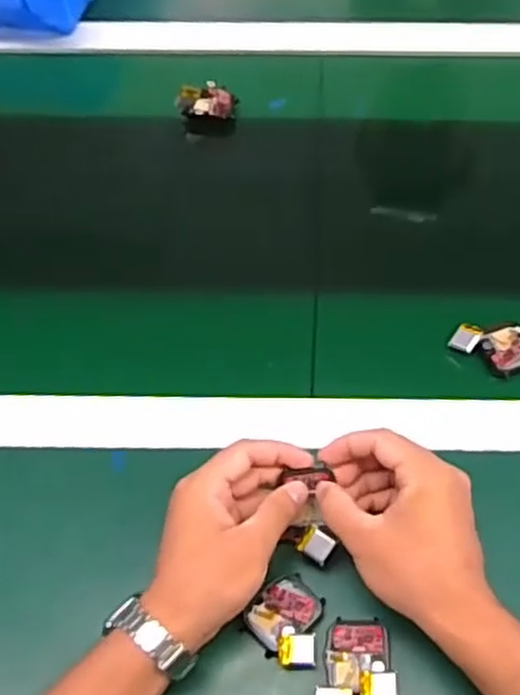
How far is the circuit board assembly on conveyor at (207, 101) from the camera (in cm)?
69.1
